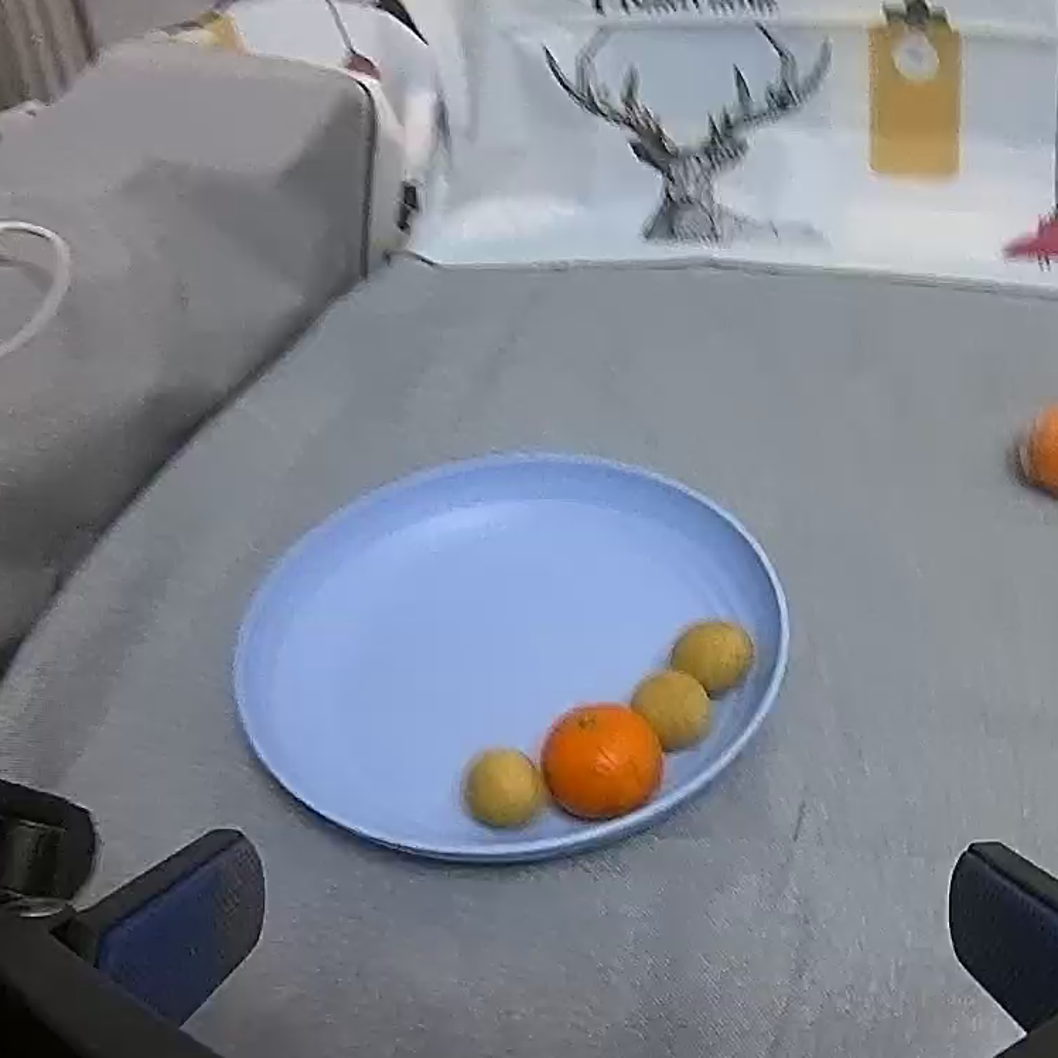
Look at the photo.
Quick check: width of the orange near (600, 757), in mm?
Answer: 38 mm.
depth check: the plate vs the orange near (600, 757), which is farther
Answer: The plate.
